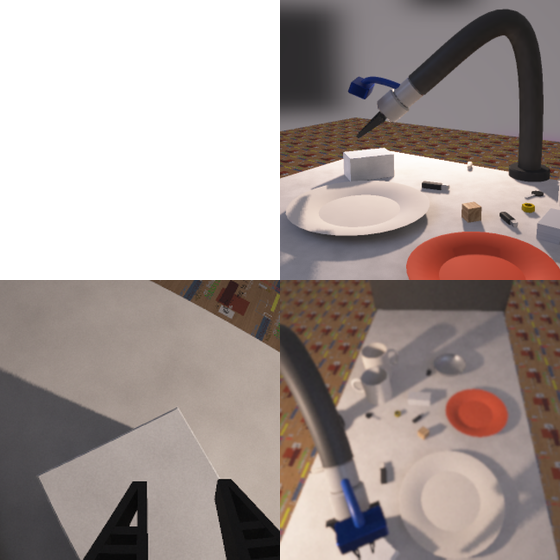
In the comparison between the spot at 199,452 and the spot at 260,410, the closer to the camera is the spot at 199,452.
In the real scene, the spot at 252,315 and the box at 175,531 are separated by 126.3 cm, point to point.
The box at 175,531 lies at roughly 13.0 cm from the camera.
